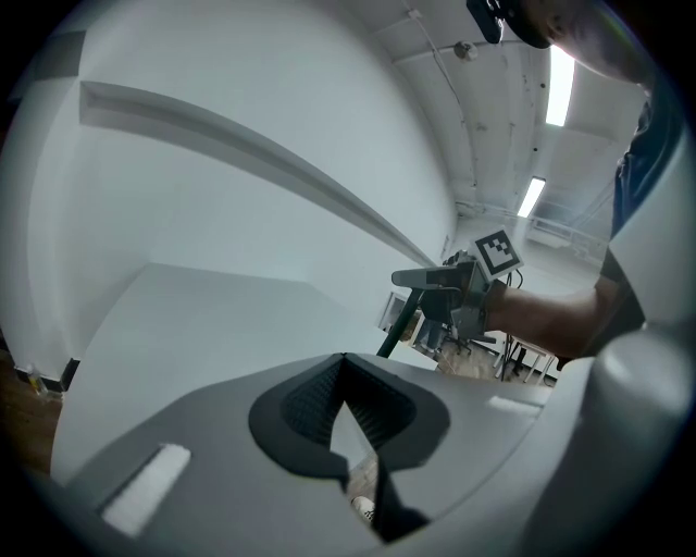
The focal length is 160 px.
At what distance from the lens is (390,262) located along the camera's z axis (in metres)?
2.043

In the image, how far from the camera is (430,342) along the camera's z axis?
2328 millimetres

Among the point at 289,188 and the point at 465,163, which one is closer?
the point at 289,188

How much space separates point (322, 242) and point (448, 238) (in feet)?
11.362

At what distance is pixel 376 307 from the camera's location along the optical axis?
2156mm

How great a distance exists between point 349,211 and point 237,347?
3.995 feet

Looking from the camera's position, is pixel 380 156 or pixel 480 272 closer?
pixel 480 272

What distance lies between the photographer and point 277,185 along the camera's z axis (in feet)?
2.764

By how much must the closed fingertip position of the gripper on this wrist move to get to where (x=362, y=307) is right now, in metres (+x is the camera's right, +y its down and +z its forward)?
(0.174, 0.306, 1.792)

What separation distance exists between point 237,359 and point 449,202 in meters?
3.846

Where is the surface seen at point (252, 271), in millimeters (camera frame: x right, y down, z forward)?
(-570, -33, 913)

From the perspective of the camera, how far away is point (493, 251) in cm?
17.5

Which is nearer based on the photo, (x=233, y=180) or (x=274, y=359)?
(x=274, y=359)

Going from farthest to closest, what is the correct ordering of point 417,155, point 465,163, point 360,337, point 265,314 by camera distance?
point 465,163 → point 417,155 → point 360,337 → point 265,314

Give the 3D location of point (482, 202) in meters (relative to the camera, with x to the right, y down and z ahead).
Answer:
(3.064, -1.681, 2.918)

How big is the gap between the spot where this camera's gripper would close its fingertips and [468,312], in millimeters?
187

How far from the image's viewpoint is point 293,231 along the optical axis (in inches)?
39.98

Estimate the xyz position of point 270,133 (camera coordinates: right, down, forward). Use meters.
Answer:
(-0.363, -0.678, 0.584)

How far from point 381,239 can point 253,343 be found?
157.9cm

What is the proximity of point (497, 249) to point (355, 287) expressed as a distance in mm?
1516

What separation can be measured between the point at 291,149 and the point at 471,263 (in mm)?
917

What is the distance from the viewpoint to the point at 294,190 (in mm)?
923

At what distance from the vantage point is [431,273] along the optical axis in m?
0.228

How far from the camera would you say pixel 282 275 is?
1067 millimetres

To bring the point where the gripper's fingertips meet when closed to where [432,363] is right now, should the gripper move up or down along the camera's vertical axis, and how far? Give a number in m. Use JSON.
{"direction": "down", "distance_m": 0.300}

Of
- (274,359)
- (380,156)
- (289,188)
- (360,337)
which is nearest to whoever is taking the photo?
(274,359)

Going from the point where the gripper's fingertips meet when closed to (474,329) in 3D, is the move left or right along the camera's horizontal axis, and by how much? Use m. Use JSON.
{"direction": "right", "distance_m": 0.178}
